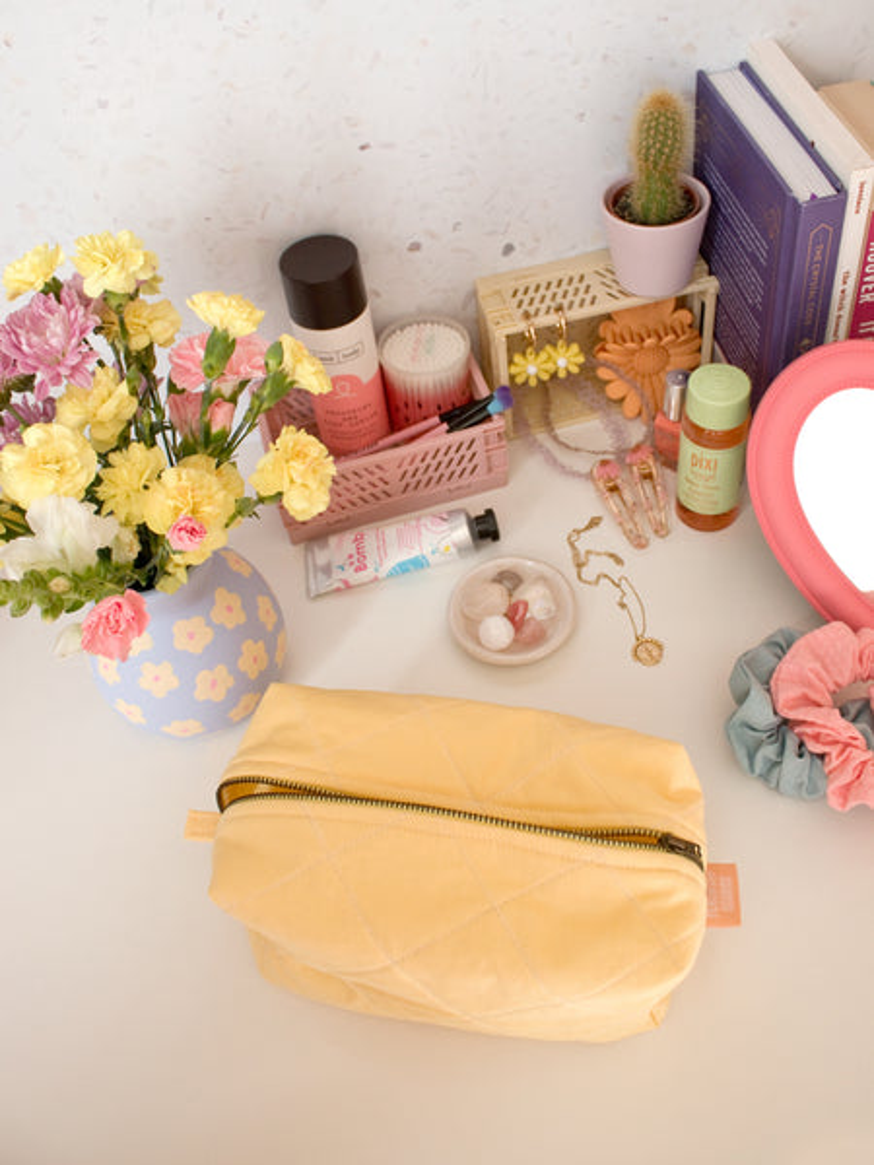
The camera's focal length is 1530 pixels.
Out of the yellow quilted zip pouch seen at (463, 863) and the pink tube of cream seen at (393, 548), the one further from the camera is the pink tube of cream.
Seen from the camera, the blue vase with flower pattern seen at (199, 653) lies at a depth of 0.782 metres.
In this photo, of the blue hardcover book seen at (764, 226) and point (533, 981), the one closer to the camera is point (533, 981).
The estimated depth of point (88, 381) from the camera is 0.687 metres.
